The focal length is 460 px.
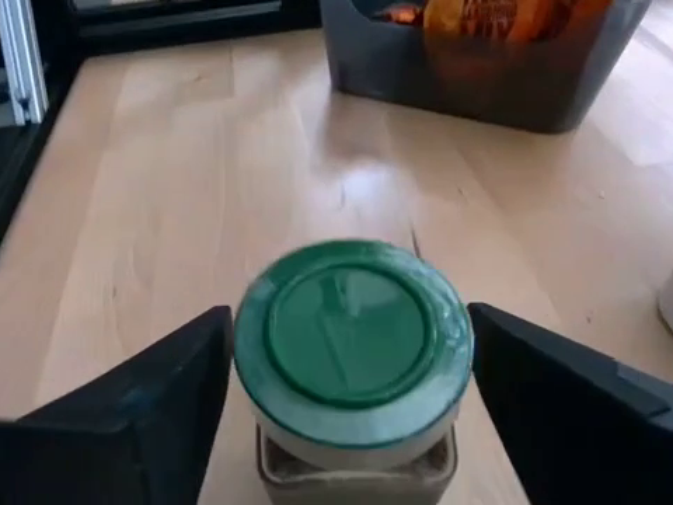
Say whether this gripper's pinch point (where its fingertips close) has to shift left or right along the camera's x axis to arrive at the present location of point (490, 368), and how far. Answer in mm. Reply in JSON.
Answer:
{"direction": "right", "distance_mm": 30}

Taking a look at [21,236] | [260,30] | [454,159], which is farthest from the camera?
[260,30]

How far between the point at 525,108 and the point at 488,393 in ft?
0.825

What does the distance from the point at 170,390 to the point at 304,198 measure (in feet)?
0.696

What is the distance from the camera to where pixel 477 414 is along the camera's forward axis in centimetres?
18.6

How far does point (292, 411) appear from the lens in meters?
0.074

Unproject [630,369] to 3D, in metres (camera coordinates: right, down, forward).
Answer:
(0.046, 0.019, 0.076)

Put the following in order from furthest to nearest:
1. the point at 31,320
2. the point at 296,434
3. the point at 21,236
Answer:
the point at 21,236 → the point at 31,320 → the point at 296,434

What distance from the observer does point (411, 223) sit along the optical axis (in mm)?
259

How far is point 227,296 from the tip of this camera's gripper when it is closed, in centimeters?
12.8

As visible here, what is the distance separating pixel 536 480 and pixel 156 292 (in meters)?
0.191

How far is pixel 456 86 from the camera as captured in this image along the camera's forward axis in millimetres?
305

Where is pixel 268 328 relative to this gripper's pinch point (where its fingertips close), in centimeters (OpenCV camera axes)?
(-1.4, -0.4, -2.7)

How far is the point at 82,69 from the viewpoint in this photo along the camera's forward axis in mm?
394

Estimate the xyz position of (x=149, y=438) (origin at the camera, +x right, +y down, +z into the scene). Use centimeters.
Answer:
(-2.6, 2.6, 6.2)

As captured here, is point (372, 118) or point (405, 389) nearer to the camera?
point (405, 389)

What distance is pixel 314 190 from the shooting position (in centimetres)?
27.9

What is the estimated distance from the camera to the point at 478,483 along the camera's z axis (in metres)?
0.169

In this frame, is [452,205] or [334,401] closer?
[334,401]

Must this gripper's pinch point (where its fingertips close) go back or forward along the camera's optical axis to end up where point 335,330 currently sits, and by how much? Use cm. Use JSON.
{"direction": "back", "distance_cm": 2.7}

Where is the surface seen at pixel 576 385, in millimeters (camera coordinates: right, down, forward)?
(36, 20, 72)

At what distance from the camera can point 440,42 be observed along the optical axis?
0.289m

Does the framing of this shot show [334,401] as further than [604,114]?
No

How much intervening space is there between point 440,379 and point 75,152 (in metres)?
0.320

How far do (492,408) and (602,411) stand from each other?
3.1cm

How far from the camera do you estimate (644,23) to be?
425mm

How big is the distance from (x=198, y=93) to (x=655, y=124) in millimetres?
330
